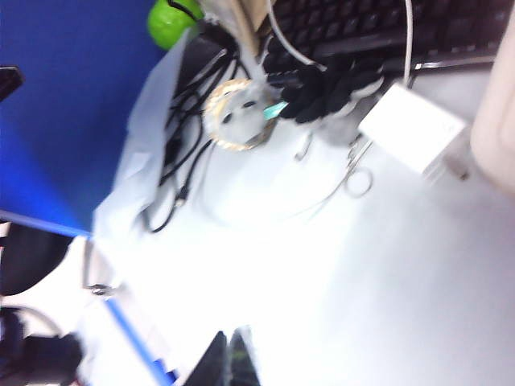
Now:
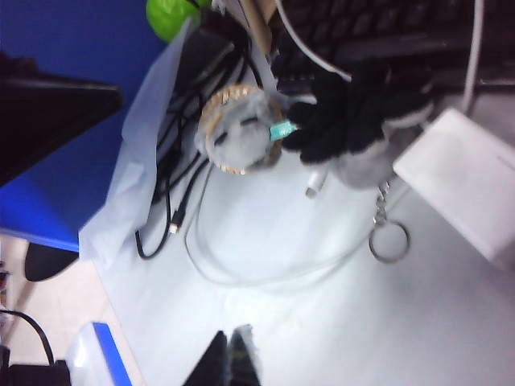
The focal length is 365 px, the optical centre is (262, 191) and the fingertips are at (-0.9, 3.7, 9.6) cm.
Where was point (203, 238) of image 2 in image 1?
[208, 204]
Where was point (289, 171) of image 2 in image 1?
[279, 144]
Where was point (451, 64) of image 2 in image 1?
[395, 55]
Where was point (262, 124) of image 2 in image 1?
[259, 107]
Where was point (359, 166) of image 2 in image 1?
[335, 126]
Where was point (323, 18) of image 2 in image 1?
[302, 26]
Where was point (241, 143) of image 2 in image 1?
[243, 121]
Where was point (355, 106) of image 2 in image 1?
[331, 85]
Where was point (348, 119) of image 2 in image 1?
[326, 93]
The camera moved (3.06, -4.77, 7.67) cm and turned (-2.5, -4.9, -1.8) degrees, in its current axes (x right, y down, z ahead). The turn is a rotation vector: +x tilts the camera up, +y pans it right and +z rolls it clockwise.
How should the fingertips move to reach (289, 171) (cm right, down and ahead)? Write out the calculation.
In image 1: (279, 144)
Lens distortion: small
Without the rotation = (279, 144) rotated by (2.5, 4.9, 1.8) degrees = (312, 128)
Disparity in y = 128 - 171 = -43 px
Pixels from centre = 128 - 191 = -63 px
Depth = (focal length * move down - pixels from centre * move ahead) / disparity = (365 * (-4.77) - (-63) * 7.67) / (-43) = (-1741.05 - (-483.21)) / (-43) = -1257.84 / (-43) = 29.3 cm
Right of the camera = (x - centre x) * depth / focal length = (289 - 262) * 29.3 / 365 = 2.2 cm
Down from the camera = (y - centre y) * depth / focal length = (171 - 191) * 29.3 / 365 = -1.6 cm
Offset = (right, down, depth) - fingertips = (2.2, -1.6, 29.3) - (-0.9, 3.7, 9.6) = (3.1, -5.3, 19.7) cm
Between the fingers? no
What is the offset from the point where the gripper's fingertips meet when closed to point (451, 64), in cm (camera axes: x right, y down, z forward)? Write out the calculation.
In image 1: (395, 55)
Lens distortion: small
Without the rotation = (395, 55) rotated by (2.5, 4.9, 1.8) degrees = (439, 36)
Disparity in y = 36 - 64 = -28 px
Pixels from centre = 36 - 191 = -155 px
Depth = (focal length * move down - pixels from centre * move ahead) / disparity = (365 * (-4.77) - (-155) * 7.67) / (-28) = (-1741.05 - (-1188.85)) / (-28) = -552.2 / (-28) = 19.7 cm
Right of the camera = (x - centre x) * depth / focal length = (451 - 262) * 19.7 / 365 = 10.2 cm
Down from the camera = (y - centre y) * depth / focal length = (64 - 191) * 19.7 / 365 = -6.9 cm
Offset = (right, down, depth) - fingertips = (10.2, -6.9, 19.7) - (-0.9, 3.7, 9.6) = (11.1, -10.6, 10.1) cm
Between the fingers? no
